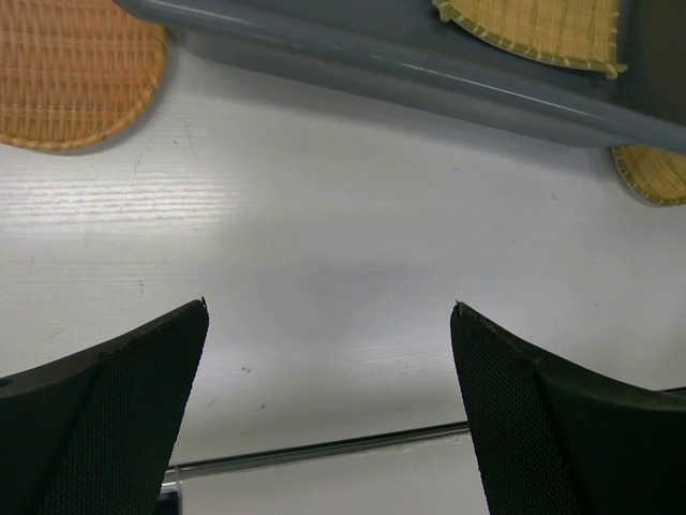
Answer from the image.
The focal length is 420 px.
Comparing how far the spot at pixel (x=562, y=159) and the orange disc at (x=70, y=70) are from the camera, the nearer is the orange disc at (x=70, y=70).
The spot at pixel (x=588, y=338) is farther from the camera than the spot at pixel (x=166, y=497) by 0.115 m.
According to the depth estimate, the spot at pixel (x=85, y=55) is 0.329 m from the camera.
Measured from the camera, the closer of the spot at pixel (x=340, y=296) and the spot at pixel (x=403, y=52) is the spot at pixel (x=403, y=52).
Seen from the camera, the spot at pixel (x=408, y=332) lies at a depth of 0.430 m.
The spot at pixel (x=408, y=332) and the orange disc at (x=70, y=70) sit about 0.373 m from each other.
